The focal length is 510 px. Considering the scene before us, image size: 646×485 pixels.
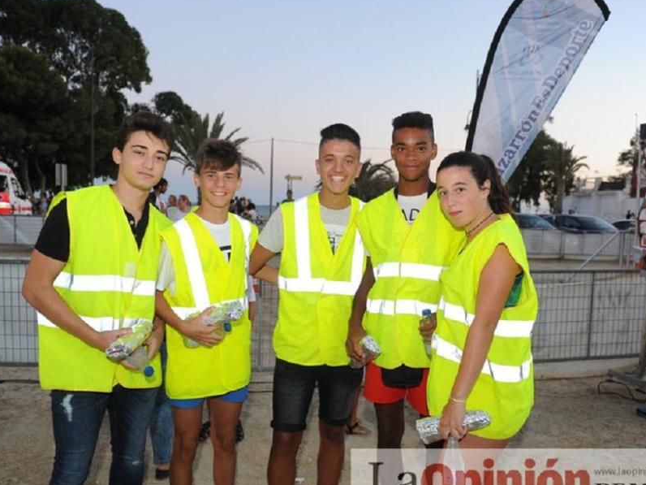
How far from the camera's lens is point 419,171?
2790mm

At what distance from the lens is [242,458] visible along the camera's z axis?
379 centimetres

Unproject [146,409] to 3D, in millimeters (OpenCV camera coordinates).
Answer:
(-853, 809, 2481)

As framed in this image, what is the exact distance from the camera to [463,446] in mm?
2143

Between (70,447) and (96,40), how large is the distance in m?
44.2

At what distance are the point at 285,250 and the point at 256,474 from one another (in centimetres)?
179

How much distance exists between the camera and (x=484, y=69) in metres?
5.13

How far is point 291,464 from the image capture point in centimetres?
277

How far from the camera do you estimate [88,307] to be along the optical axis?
2.28 m

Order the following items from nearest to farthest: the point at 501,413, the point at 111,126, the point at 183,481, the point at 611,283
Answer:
the point at 501,413, the point at 183,481, the point at 611,283, the point at 111,126

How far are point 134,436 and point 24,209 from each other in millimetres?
22502

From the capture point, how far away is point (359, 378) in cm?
281

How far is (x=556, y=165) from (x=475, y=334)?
55269 mm

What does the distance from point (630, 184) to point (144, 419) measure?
151 ft

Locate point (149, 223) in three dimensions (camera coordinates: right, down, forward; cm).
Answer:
(-84, -9, 251)

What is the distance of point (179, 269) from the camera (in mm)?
2630

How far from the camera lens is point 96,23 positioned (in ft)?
131

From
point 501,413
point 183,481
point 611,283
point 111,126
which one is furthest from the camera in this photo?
point 111,126

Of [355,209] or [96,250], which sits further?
[355,209]

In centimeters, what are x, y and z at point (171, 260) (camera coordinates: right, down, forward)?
(-77, 9, 263)

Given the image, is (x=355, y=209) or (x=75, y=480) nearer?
(x=75, y=480)

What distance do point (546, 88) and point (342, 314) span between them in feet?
11.9
